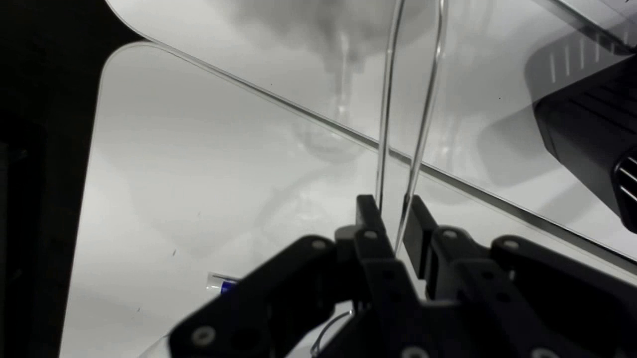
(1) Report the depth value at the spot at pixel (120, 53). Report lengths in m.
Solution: Roughly 0.299 metres.
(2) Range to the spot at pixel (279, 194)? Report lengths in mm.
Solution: Roughly 359 millimetres.
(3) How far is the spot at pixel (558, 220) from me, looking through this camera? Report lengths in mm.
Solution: Roughly 344 millimetres.
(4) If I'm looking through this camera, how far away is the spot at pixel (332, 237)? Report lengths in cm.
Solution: Roughly 38.1 centimetres.
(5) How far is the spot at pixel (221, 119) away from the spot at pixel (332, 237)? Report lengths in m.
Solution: Roughly 0.162 metres.
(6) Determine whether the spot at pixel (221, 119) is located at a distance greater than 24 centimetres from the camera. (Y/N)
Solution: Y.
